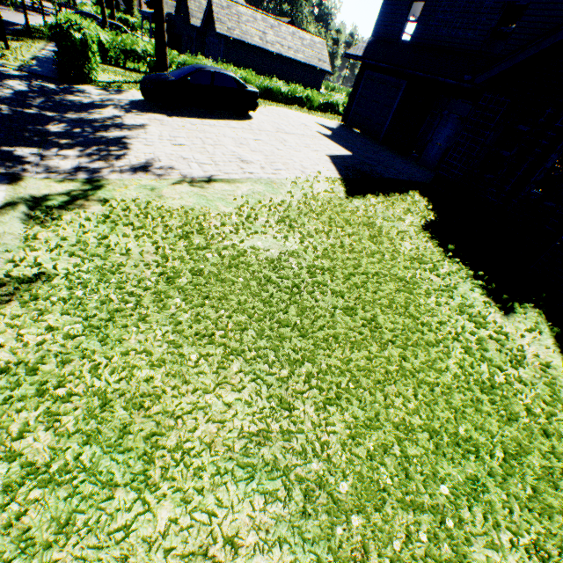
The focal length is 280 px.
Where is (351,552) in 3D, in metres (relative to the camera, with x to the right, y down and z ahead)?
(0.61, 2.35, 2.44)

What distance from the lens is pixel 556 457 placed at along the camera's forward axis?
322 centimetres

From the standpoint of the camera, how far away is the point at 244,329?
388 centimetres

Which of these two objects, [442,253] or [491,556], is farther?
[442,253]

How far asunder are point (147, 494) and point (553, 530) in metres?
3.84

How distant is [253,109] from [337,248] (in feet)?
34.6

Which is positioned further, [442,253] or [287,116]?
[287,116]

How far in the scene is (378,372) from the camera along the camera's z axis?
3.74m

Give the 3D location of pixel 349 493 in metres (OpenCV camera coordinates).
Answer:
(0.67, 2.09, 2.78)

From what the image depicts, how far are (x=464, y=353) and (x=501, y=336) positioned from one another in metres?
1.12

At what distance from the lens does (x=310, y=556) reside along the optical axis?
240 centimetres

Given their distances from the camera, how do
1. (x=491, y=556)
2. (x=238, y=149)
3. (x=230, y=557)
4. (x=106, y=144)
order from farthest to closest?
(x=238, y=149) → (x=106, y=144) → (x=491, y=556) → (x=230, y=557)

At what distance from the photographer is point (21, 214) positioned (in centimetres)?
476

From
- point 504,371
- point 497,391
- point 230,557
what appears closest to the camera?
point 230,557

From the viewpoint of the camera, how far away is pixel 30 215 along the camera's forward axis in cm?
489

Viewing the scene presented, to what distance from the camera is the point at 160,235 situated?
5117 millimetres

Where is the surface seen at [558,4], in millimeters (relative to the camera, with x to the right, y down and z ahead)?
(9291, -9291, 9453)

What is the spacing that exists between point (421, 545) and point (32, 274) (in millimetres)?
5559

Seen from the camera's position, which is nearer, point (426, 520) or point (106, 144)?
point (426, 520)

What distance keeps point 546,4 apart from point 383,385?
1470cm

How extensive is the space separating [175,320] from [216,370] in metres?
0.98

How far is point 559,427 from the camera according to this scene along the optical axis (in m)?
3.59

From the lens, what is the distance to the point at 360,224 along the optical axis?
7.19 metres
